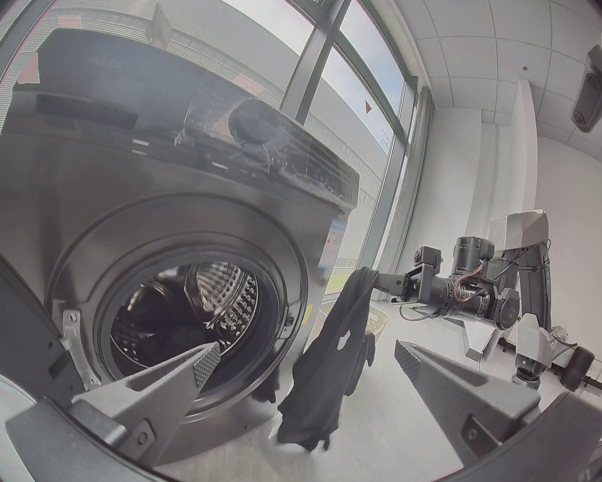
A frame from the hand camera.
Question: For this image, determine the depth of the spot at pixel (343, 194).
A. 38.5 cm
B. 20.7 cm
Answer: A

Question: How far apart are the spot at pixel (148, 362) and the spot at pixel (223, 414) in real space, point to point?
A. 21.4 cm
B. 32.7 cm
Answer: A

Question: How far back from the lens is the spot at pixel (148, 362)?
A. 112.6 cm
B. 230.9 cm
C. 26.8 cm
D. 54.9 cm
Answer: C

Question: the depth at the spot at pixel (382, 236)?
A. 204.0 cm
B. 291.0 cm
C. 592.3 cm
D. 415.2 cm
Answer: A

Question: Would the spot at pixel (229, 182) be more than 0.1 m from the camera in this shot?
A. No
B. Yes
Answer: B

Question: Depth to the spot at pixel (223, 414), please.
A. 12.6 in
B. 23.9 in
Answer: A

